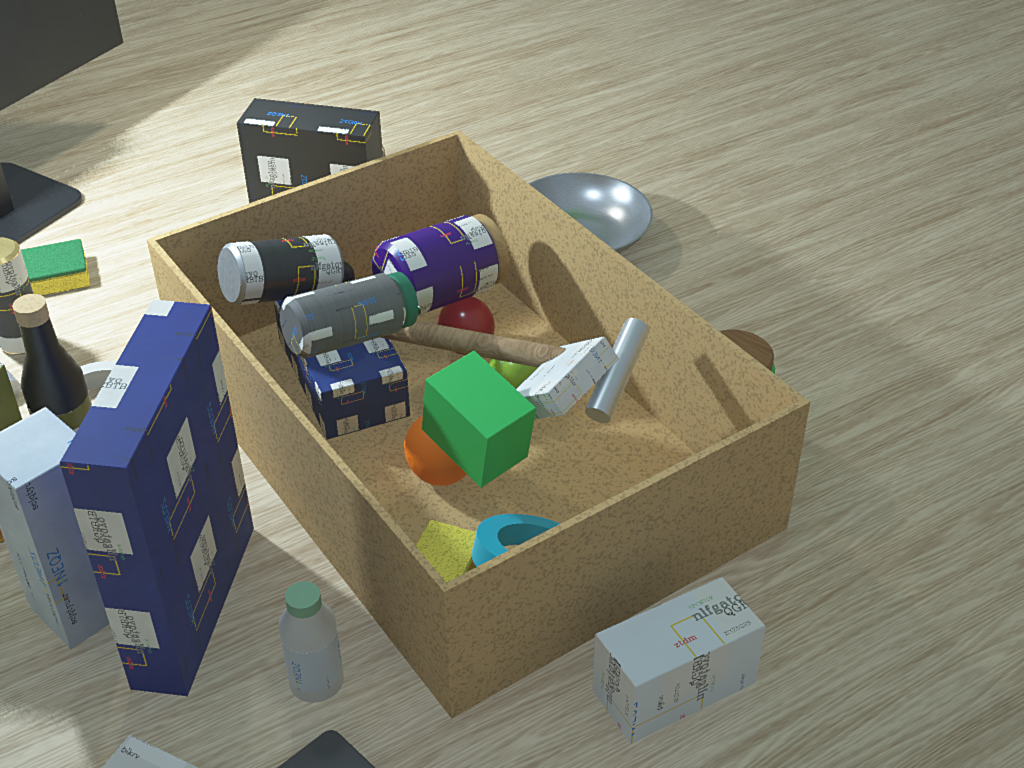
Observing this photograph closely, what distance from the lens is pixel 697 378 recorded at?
1382mm

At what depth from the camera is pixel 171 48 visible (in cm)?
215.9

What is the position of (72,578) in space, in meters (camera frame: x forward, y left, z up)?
(1.210, 0.393, -0.174)

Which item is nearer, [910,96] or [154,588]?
[154,588]

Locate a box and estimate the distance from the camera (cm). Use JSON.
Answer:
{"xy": [162, 495], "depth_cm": 110.5}

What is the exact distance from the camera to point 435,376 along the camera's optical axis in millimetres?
1301

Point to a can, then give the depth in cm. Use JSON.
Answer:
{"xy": [278, 268], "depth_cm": 143.1}

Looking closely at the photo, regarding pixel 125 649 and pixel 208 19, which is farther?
pixel 208 19

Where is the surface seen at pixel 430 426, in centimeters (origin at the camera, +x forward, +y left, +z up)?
(133.8, 8.1, -4.2)

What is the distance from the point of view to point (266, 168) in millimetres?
1615

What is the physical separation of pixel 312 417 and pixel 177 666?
377mm

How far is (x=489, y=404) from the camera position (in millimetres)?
1285

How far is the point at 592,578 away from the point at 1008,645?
396 millimetres

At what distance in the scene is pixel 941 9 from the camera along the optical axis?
7.367ft

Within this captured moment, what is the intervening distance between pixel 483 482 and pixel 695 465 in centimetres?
22.5

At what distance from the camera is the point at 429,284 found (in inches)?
57.49

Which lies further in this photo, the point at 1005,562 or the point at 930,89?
the point at 930,89

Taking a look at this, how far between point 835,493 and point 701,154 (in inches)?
26.42

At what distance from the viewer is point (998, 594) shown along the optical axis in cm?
129.5
